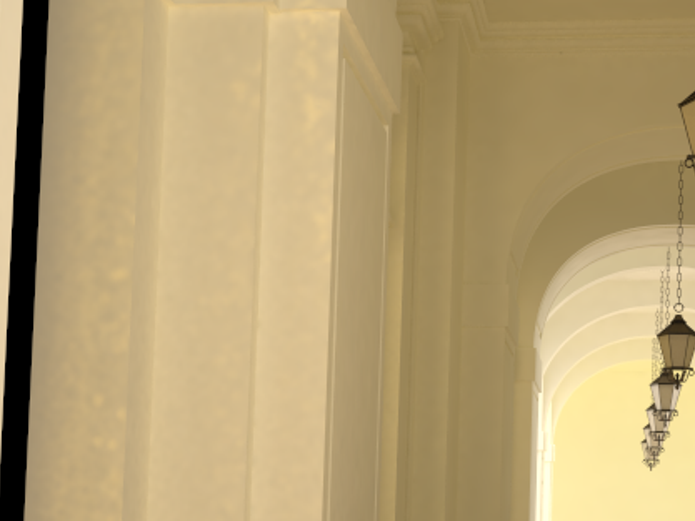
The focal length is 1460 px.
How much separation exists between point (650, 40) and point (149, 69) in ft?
31.1

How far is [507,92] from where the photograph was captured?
14.9m

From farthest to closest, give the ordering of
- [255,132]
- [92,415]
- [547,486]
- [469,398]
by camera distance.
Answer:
1. [547,486]
2. [469,398]
3. [255,132]
4. [92,415]

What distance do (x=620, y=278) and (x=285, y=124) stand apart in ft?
72.8

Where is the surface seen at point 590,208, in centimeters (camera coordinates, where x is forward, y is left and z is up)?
(1909, -317, 66)

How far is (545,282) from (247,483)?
13479 millimetres

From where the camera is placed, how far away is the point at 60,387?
5754mm

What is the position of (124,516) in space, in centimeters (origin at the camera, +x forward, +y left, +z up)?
(563, 87, -99)

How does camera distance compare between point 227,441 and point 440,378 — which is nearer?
point 227,441

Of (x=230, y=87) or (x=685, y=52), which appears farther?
(x=685, y=52)

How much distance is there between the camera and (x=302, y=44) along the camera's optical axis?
6275 mm

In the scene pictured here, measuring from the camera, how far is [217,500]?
586 centimetres

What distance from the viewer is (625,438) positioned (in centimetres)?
4008

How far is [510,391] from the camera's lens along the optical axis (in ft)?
50.2

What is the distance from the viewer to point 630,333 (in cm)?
3146

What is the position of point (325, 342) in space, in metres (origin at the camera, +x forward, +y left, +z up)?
(6.01, 0.09, -0.34)

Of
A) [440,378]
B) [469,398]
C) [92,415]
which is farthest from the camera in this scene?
[469,398]

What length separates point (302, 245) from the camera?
6106 millimetres

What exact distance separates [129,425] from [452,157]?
8.51 metres

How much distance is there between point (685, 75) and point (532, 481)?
21.4 feet

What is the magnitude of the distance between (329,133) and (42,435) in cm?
170

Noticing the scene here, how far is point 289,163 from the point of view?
6.19 meters

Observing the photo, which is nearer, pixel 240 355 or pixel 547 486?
pixel 240 355
